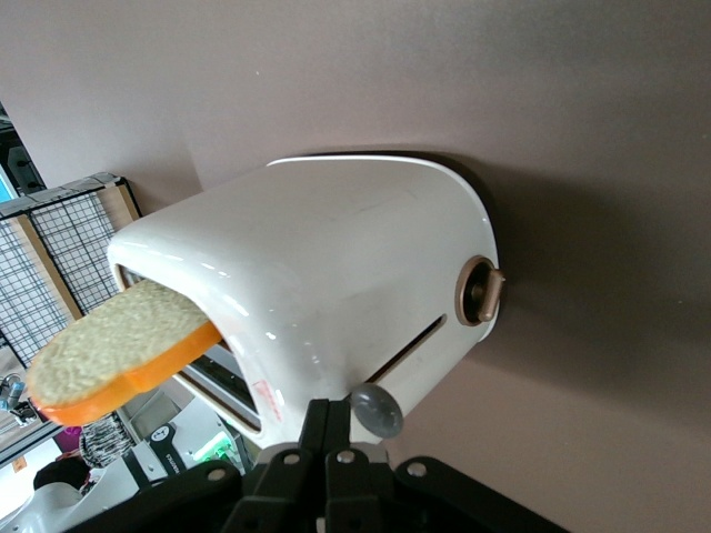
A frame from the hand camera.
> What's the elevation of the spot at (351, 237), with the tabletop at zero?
10.3 cm
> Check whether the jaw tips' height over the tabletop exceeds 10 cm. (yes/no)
yes
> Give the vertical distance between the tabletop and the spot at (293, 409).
16.2 cm
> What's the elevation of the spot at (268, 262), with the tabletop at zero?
14.1 cm
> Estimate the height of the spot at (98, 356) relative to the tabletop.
20.3 cm
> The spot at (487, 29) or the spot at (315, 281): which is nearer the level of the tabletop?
the spot at (487, 29)
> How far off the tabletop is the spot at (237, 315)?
16.1 cm
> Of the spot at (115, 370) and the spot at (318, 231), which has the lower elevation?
the spot at (318, 231)
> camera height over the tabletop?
22.5 cm
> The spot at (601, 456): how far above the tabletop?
0.0 cm
